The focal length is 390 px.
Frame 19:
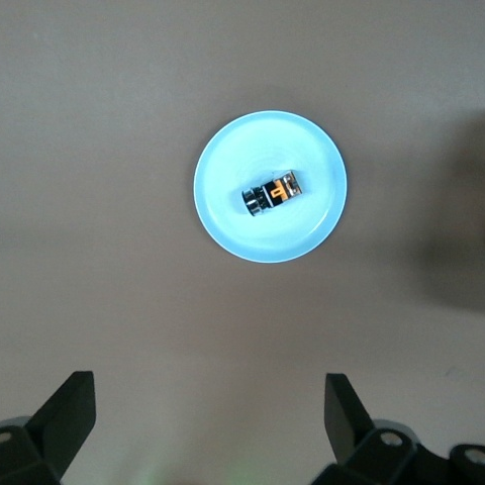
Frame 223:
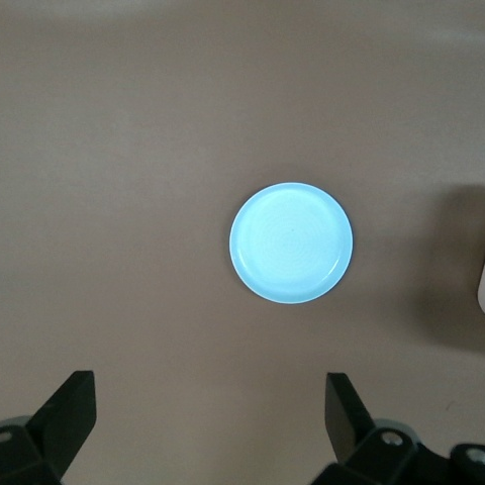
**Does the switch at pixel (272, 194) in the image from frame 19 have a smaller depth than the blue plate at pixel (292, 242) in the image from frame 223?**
yes

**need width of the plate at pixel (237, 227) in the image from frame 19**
18.7 cm

